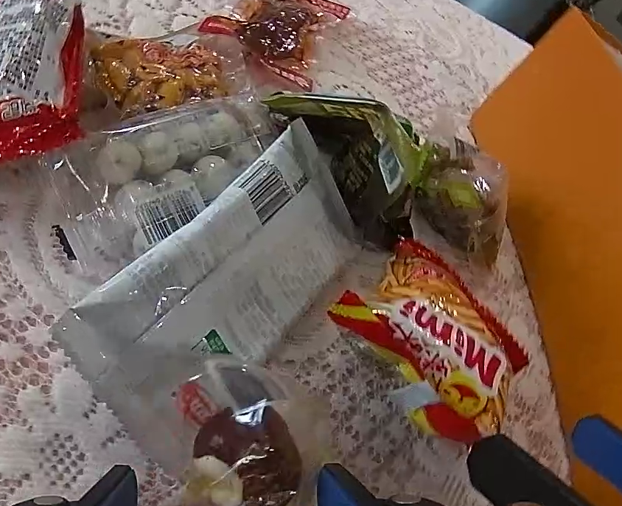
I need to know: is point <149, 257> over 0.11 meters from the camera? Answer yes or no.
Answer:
yes
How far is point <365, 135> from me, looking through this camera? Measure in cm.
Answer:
22.1 centimeters from the camera.
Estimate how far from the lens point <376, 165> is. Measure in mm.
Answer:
216 millimeters from the camera.
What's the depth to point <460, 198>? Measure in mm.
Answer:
254 millimeters or so.
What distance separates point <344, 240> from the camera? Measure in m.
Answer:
That's 0.231 meters.
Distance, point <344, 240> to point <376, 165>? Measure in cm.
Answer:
Around 3.5 centimeters, point to point.
